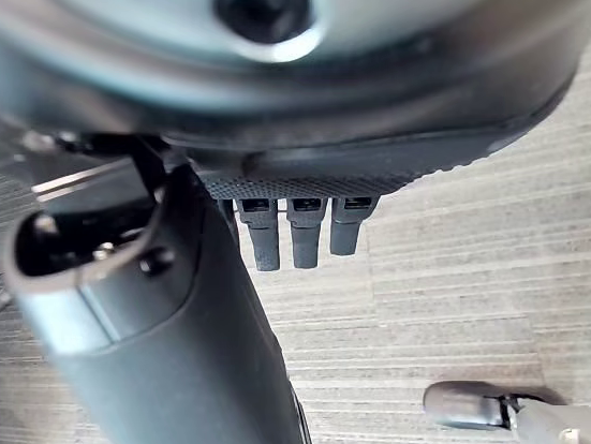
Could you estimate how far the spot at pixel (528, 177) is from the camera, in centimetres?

59.4 centimetres

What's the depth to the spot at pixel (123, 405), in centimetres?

5.3 centimetres

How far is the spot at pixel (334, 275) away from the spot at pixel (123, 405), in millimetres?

628 millimetres

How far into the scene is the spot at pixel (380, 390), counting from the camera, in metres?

0.600 metres

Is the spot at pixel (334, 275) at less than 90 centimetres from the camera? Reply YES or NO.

YES

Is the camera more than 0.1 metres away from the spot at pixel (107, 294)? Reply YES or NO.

NO

